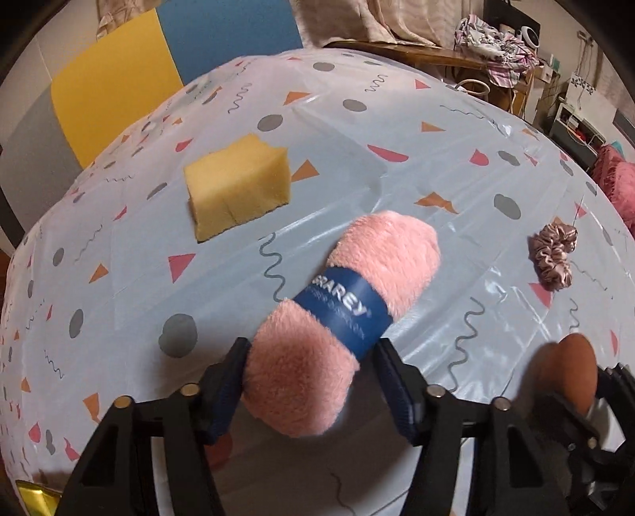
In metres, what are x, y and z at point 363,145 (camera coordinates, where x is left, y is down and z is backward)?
(-0.047, -0.121, -0.196)

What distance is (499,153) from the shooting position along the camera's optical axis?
0.636 feet

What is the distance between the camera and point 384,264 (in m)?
0.105

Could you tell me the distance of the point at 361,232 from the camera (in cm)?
11.6

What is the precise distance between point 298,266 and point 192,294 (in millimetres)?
74

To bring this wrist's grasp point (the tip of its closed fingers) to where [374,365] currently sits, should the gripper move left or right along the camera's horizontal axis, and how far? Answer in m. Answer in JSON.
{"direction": "right", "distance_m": 0.031}

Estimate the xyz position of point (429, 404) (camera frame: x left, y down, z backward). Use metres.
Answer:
(-0.040, 0.044, -0.069)

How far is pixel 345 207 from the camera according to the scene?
0.555 ft

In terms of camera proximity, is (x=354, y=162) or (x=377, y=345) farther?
(x=354, y=162)

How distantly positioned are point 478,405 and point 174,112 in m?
0.578

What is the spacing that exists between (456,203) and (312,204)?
115 mm

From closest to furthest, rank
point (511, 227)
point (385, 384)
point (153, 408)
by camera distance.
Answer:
point (153, 408)
point (385, 384)
point (511, 227)

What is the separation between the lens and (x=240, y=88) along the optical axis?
0.255m

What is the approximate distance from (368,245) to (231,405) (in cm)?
9.1

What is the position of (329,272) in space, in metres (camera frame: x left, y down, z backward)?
(-0.008, -0.002, -0.110)

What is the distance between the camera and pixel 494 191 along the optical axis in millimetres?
167

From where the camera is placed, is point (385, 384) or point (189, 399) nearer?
point (189, 399)

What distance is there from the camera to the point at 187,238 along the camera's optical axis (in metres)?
0.174

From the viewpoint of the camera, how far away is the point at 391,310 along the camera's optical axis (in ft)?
0.342

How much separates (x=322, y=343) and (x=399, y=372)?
1.28 inches

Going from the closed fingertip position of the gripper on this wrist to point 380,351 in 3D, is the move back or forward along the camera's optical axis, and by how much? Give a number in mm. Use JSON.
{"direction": "back", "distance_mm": 28}

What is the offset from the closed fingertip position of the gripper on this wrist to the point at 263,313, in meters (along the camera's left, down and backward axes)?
(0.028, -0.014, -0.008)

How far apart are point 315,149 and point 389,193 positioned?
0.084 metres

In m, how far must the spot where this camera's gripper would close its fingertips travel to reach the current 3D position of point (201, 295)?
0.078

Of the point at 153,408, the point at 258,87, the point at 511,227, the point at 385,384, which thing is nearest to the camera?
the point at 153,408

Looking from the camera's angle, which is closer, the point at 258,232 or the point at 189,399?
the point at 189,399

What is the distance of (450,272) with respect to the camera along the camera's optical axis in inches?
5.41
